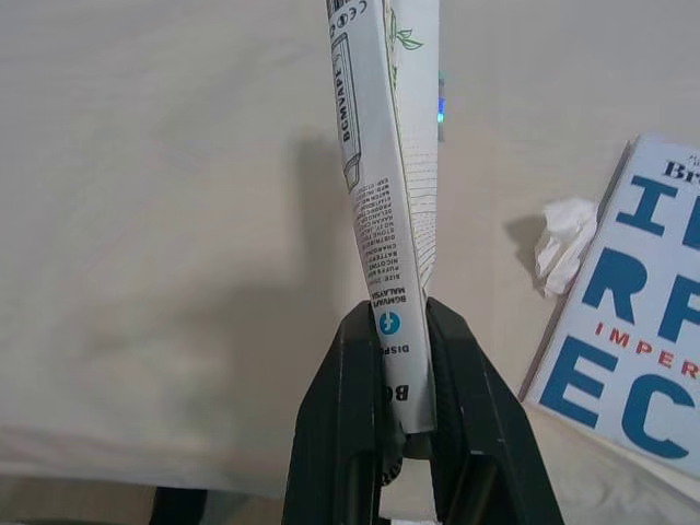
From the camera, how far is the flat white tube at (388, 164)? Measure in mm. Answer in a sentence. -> The photo places the flat white tube at (388, 164) at a depth of 93 mm.
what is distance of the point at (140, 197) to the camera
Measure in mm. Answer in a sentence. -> The camera's distance to the point at (140, 197) comes out to 263 mm.
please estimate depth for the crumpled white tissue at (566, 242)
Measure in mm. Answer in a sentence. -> From where the picture was taken, the crumpled white tissue at (566, 242) is about 237 mm away.
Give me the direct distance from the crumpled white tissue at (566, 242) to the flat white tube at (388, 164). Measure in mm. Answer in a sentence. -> Measured point to point, the crumpled white tissue at (566, 242) and the flat white tube at (388, 164) are 181 mm apart.
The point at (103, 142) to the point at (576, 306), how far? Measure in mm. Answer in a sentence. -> The real-world distance between the point at (103, 142) and the point at (576, 306) is approximately 300 mm.
